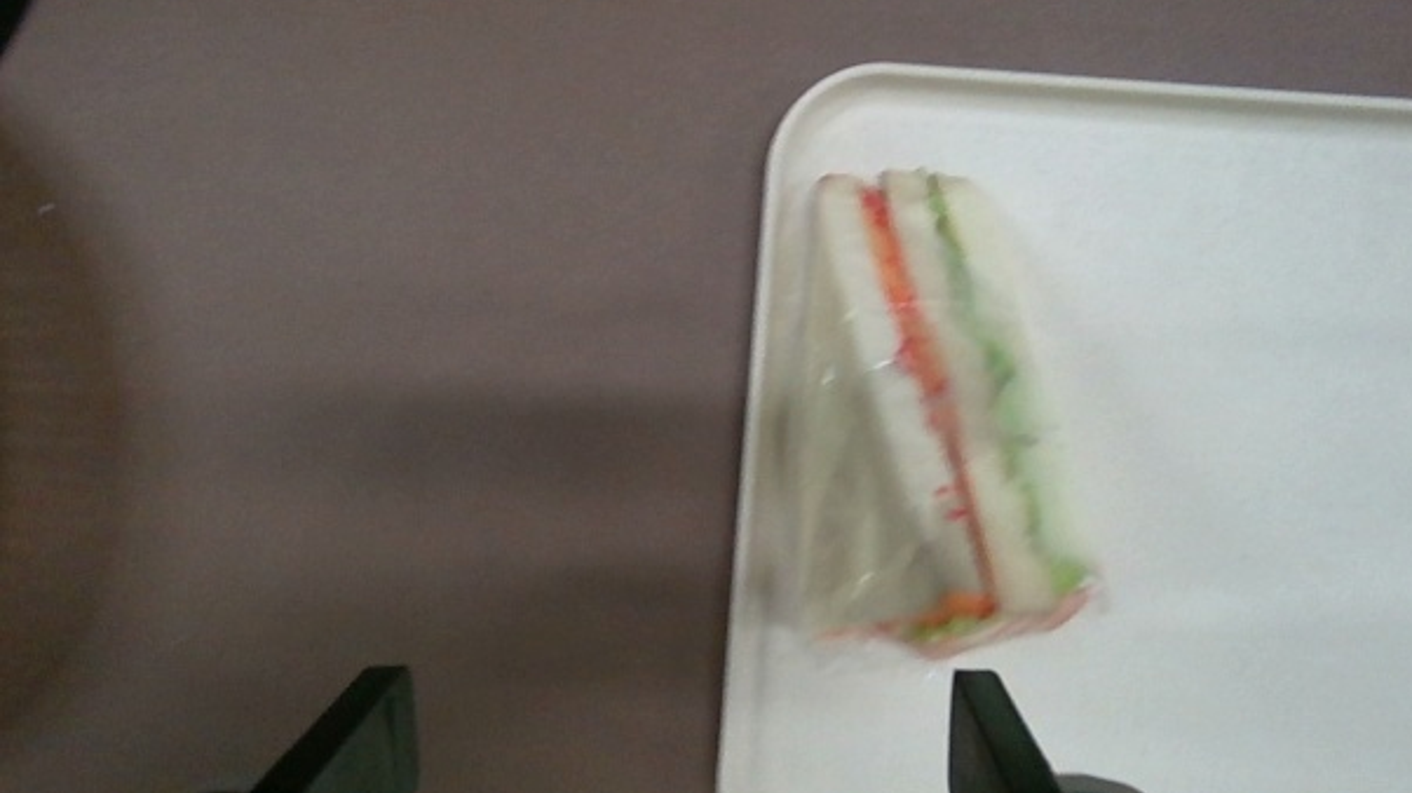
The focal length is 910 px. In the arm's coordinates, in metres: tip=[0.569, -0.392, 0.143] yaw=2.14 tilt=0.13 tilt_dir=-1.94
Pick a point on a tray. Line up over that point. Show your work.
Tray: at (1258, 273)
Where the gripper would land: (749, 522)
Error right in the picture ≈ 0.161 m
Error up in the picture ≈ 0.080 m
Picture right, in the arm's axes = (cos(yaw), sin(yaw)) = (cos(2.14), sin(2.14)) = (-0.539, 0.842)
Picture up, in the arm's axes = (-sin(yaw), cos(yaw)) = (-0.842, -0.539)
Move = error right × picture right + error up × picture up = 0.161 × (-0.539, 0.842) + 0.080 × (-0.842, -0.539) = (-0.154, 0.092) m
Goal = tip + move = (0.569, -0.392) + (-0.154, 0.092) = (0.415, -0.300) m
Distance to move = √((-0.154)² + 0.092²) = 0.179 m
Lined up already (within 0.02 m)? 0.179 ≥ 0.02, so no
